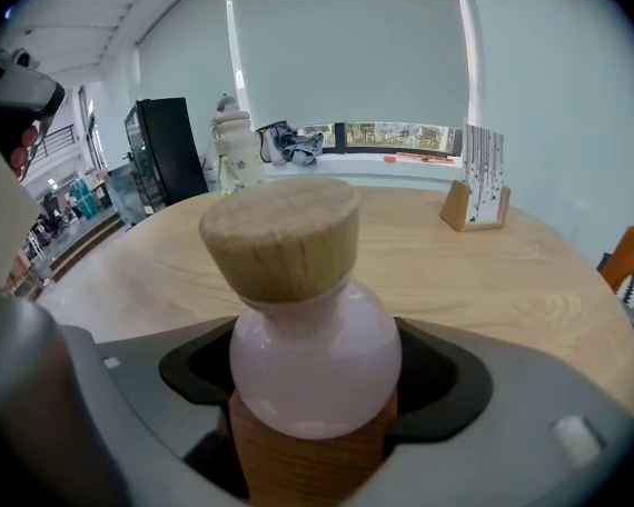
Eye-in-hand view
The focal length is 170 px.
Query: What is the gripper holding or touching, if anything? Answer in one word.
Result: Jar
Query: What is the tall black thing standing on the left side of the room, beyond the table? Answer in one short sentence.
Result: It is a tall black cabinet that looks like a fridge or display case.
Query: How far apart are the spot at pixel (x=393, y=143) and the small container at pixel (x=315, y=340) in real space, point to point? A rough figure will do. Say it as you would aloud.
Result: fifty-nine inches
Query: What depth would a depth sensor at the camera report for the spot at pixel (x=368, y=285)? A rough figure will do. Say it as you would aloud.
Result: five inches
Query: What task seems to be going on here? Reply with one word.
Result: Grasping
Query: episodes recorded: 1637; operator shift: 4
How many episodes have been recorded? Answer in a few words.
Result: 1637 episodes
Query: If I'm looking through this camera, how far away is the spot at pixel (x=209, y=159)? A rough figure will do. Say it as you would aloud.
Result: fifty-three inches
